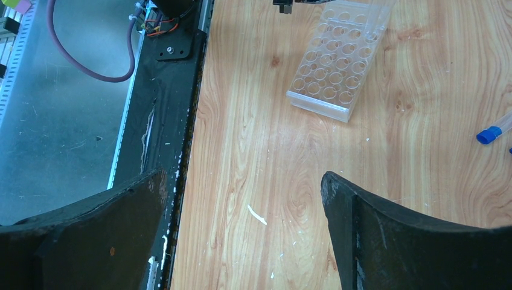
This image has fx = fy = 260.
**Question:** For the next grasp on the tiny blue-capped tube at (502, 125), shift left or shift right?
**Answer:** right

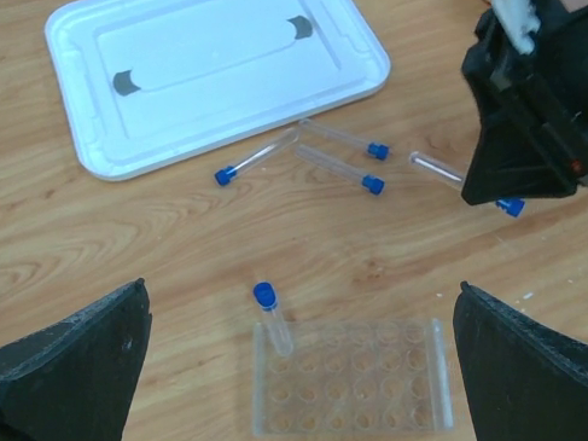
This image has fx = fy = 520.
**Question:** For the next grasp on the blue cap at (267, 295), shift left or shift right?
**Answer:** left

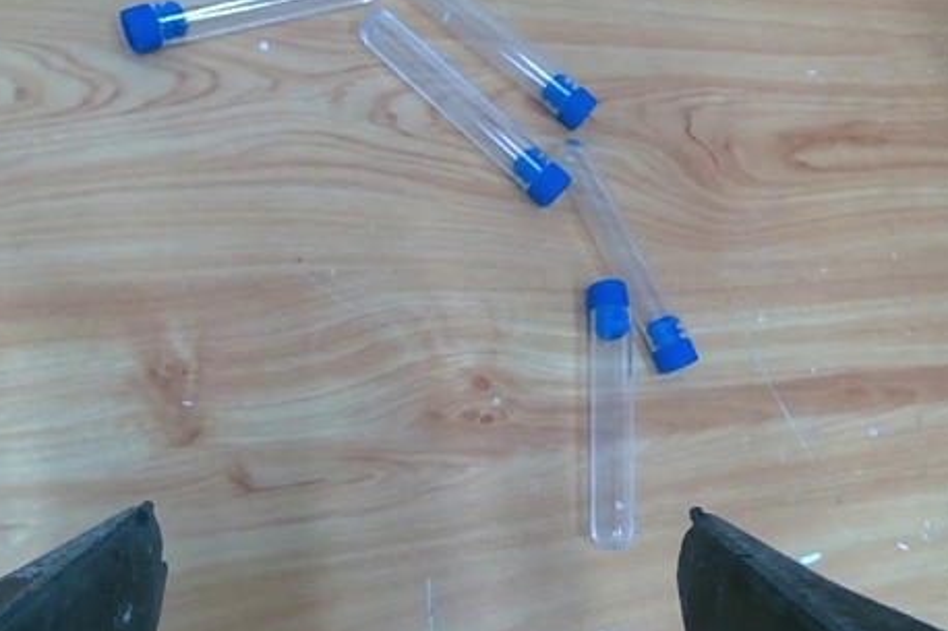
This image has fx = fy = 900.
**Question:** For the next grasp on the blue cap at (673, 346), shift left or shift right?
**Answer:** right

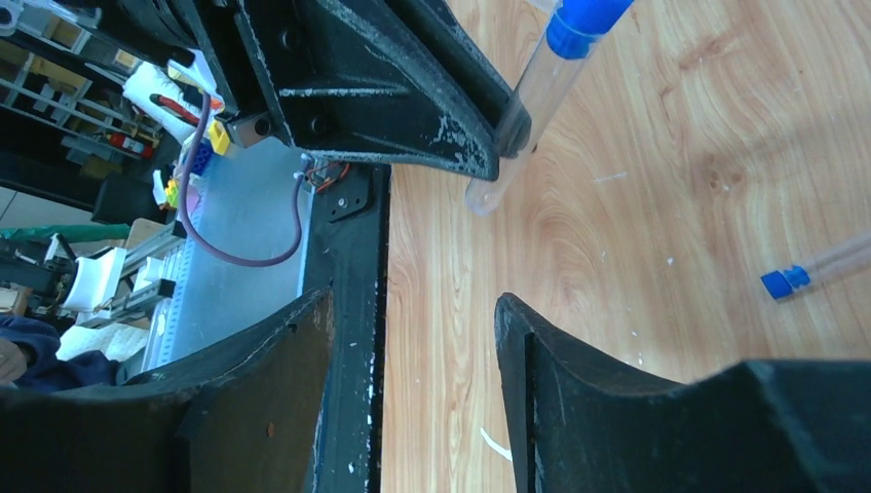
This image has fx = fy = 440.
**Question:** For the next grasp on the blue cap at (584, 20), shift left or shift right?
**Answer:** right

